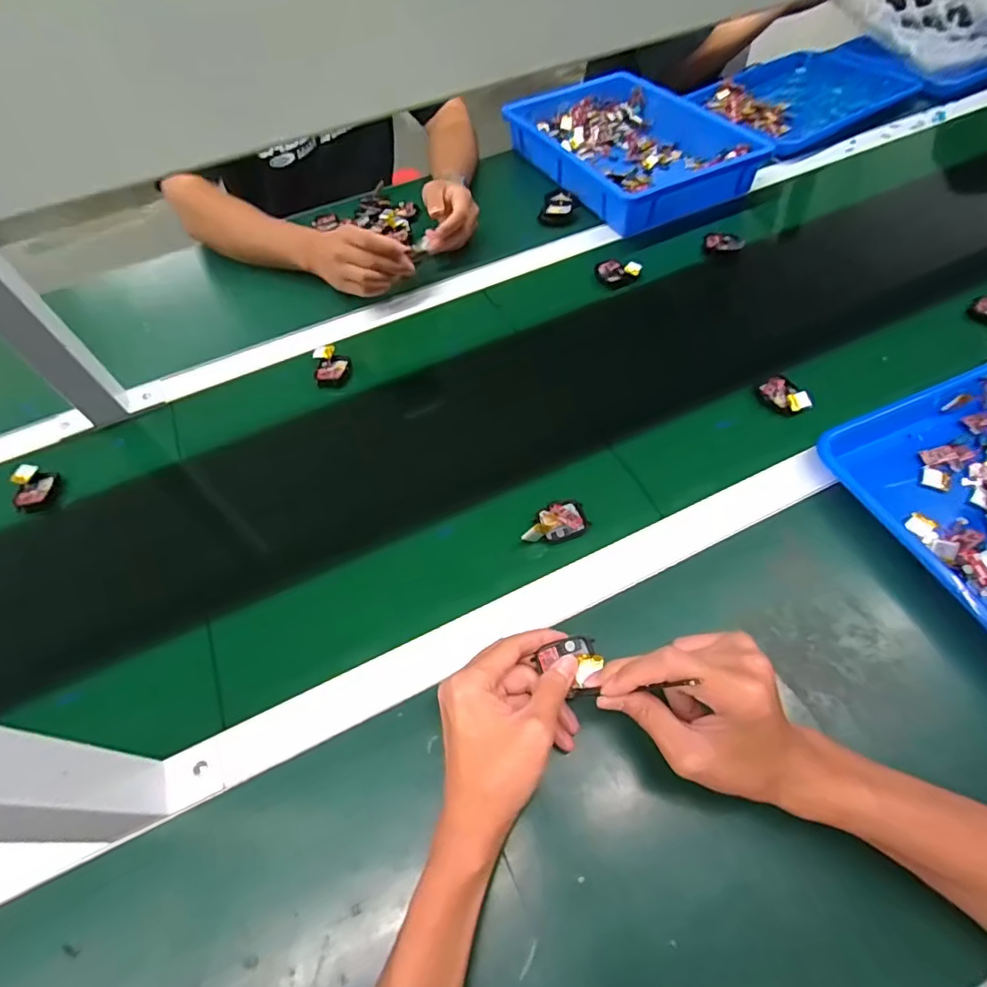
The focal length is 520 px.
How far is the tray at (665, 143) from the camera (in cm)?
82.0
